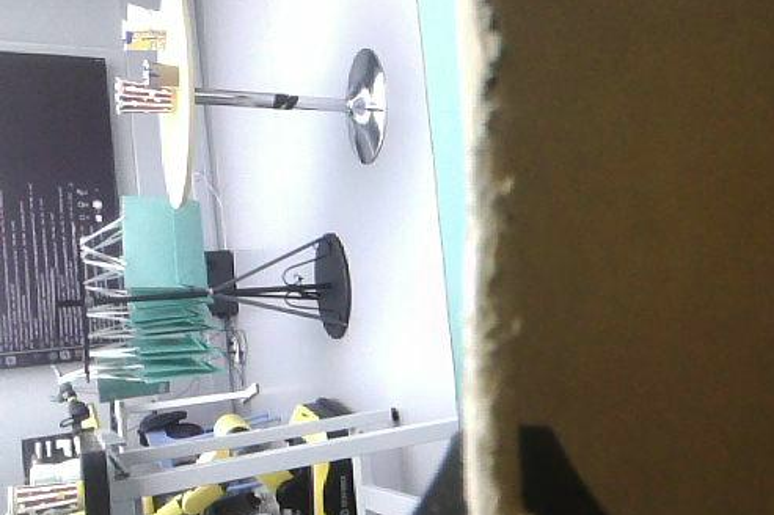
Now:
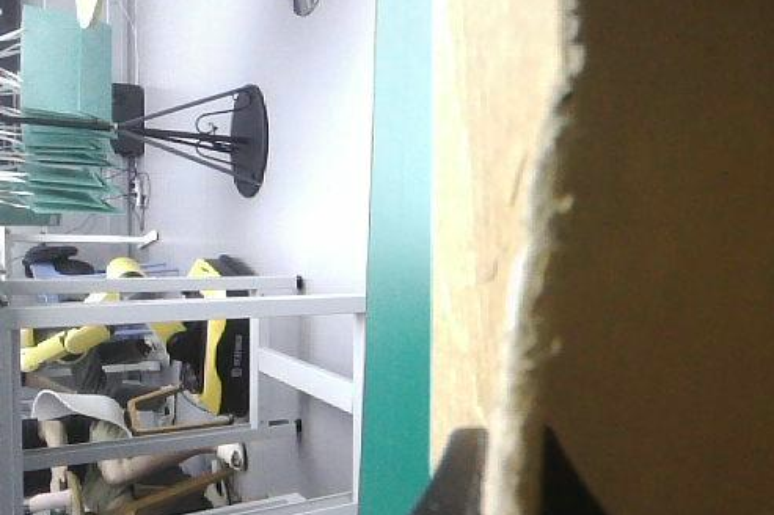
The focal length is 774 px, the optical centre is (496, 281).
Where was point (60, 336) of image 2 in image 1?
[177, 500]
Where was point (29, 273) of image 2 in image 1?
[144, 442]
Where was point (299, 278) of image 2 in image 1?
[393, 410]
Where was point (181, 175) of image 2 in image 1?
[274, 327]
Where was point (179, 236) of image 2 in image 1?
[277, 385]
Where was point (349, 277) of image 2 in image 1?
[441, 403]
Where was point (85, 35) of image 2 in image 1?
[177, 214]
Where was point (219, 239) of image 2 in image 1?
[314, 383]
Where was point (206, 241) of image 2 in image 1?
[303, 386]
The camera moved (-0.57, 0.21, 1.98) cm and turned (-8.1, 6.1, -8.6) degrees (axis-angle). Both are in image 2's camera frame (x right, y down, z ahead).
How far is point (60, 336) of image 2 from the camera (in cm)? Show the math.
Same point in image 1: (177, 500)
Lens distortion: small
With the camera's turn undone = (177, 500) rotated by (8.1, -6.1, 8.6) degrees = (63, 337)
Shift in x = 63 - 60 = 3 px, too small to triangulate
Depth by eye: about 322.6 cm
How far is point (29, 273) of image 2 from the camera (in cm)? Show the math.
Same point in image 1: (144, 442)
Lens distortion: small
With the camera's turn undone = (144, 442) rotated by (8.1, -6.1, 8.6) degrees = (32, 274)
Shift in x = 32 - 29 = 3 px, too small to triangulate
Depth by eye: about 383.3 cm
